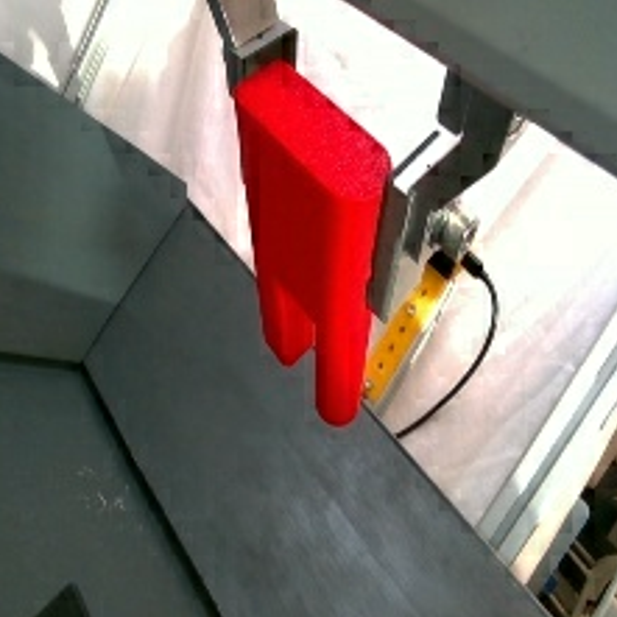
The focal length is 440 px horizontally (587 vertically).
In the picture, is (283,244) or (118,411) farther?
(118,411)

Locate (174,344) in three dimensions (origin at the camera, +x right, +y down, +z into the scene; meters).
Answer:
(-0.143, 0.029, 0.461)

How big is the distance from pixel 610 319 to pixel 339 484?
30.3cm

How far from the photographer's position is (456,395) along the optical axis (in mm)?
503

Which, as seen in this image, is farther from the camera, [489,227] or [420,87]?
[420,87]

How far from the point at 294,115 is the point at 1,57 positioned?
407mm

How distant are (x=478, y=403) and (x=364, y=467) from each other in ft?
0.53

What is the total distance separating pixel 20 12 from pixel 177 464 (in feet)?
2.58

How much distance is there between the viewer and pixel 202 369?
44.8 cm

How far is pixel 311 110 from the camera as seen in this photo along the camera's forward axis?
119 mm

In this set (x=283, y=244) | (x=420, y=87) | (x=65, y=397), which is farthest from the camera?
(x=420, y=87)

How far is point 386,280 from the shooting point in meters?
0.12

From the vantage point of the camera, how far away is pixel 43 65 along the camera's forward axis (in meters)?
0.85

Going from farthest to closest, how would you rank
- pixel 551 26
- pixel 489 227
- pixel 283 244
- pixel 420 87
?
pixel 420 87 > pixel 489 227 > pixel 283 244 > pixel 551 26

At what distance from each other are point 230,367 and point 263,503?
11.8cm

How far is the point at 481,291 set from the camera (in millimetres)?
516

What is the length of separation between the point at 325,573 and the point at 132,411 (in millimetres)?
212

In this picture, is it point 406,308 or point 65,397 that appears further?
point 406,308

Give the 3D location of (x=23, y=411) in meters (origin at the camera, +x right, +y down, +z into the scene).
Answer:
(-0.237, 0.065, 0.354)

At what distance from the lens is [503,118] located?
8.9cm

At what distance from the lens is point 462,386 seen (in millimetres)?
487

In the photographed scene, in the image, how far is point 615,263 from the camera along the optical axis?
456 millimetres

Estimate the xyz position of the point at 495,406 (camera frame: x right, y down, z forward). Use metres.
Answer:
(0.205, 0.080, 0.482)
